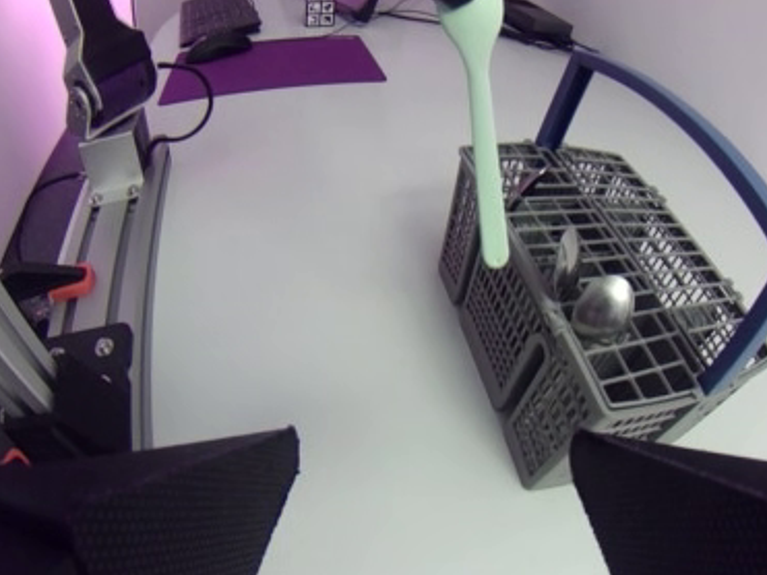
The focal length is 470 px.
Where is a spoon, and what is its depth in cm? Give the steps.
Position in the image: (604, 309)
Edge pixels: (589, 339), (619, 278)
Size in pixels = sqrt((619 - 589)**2 + (339 - 278)**2) = 68 px
Real size ~ 3.3 cm
Distance = focal length * real size / size in pixels = 470 * 3.3 / 68 = 22.8 cm
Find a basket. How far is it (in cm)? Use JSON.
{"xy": [635, 385], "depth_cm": 21.3}
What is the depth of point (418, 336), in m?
0.36
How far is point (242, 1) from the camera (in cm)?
86.0
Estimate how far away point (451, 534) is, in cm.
26.8
